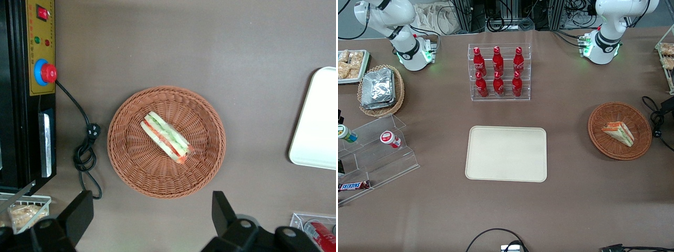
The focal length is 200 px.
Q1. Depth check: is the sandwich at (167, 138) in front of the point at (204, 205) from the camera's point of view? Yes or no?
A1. yes

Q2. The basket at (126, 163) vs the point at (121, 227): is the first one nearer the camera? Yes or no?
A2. yes

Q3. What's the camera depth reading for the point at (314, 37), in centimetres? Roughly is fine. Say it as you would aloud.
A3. fifty centimetres

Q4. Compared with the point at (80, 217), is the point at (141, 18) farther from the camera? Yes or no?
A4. yes

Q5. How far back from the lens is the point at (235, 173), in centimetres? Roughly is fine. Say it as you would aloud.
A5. fifty-nine centimetres

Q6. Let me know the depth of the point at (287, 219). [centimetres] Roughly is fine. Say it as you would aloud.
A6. sixty-two centimetres

